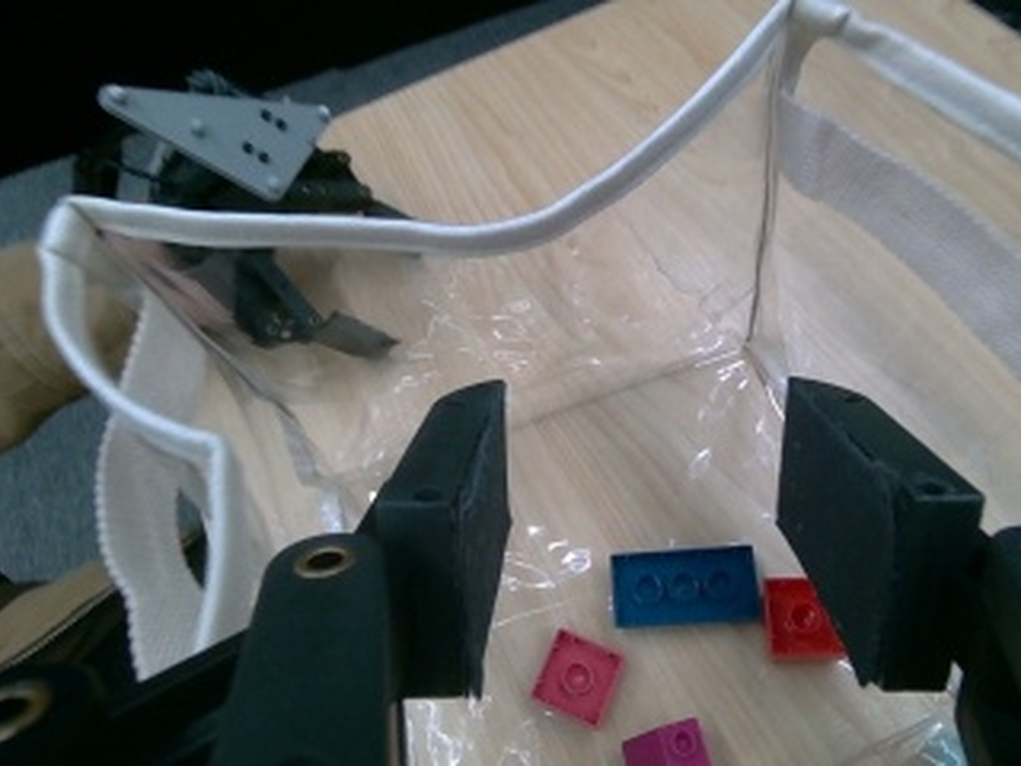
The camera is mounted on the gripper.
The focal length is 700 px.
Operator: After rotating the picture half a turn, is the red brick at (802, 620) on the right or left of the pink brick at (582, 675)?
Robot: left
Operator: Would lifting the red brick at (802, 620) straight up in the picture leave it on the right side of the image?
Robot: yes
